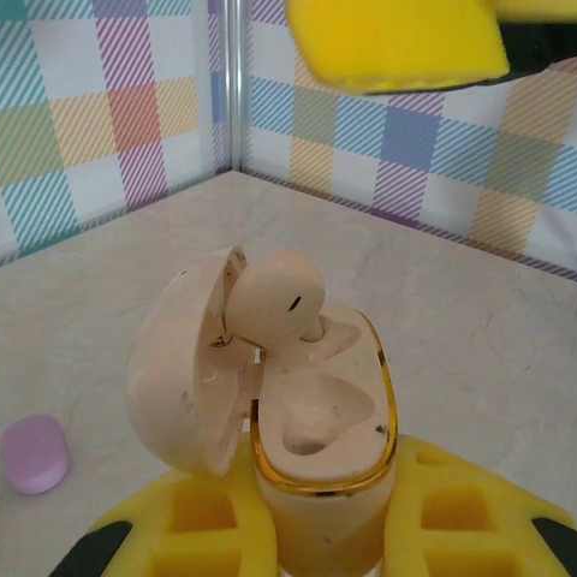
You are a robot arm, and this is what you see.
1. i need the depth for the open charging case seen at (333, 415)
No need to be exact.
Looks like 7 centimeters.
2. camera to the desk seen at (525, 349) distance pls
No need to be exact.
53 centimeters or so.
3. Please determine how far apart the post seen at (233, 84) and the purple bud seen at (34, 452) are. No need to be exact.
The distance is about 70 centimeters.
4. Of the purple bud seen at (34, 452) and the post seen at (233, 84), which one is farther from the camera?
The post, it's more distant.
